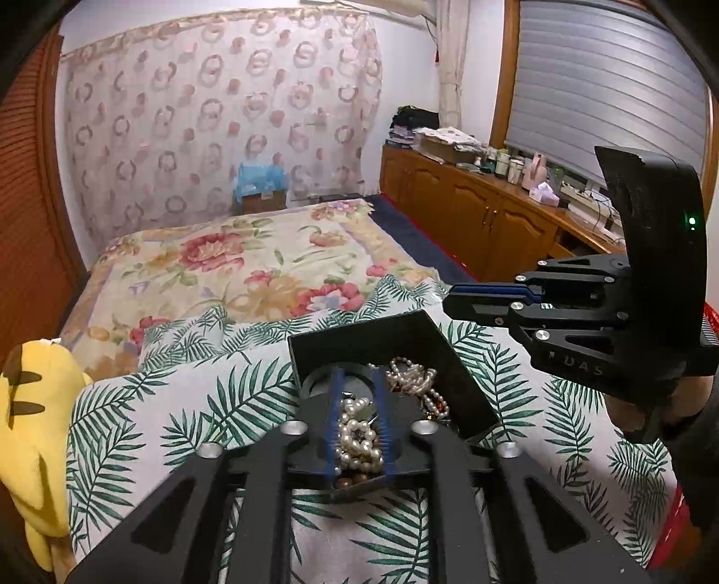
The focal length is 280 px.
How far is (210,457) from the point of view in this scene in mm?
61

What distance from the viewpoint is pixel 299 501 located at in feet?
0.54

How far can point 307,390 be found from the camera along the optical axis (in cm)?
22.7

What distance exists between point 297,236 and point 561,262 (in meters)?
1.03

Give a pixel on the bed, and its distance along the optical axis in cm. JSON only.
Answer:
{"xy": [234, 256], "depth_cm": 92.1}

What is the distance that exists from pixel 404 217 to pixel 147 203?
5.546 ft

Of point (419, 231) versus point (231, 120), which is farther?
point (231, 120)

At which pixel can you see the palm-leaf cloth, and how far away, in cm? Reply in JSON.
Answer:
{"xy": [189, 404], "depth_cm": 21.0}

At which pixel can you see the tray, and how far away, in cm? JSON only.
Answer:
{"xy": [454, 373], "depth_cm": 22.0}

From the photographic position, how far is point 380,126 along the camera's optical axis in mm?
1847

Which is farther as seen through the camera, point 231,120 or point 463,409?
point 231,120

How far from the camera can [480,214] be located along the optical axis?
1.38 meters

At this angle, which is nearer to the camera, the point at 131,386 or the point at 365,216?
the point at 131,386

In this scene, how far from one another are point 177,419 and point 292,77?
2.02 metres

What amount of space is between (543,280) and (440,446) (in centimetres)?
13.5

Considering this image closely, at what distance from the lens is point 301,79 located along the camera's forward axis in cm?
137.8

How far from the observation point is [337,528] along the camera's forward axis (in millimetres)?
152

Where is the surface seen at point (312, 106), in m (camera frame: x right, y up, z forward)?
(-0.329, 1.386, 1.539)

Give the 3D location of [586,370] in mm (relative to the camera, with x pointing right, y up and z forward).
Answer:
(96, -27, 85)

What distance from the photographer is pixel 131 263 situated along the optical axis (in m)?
0.79
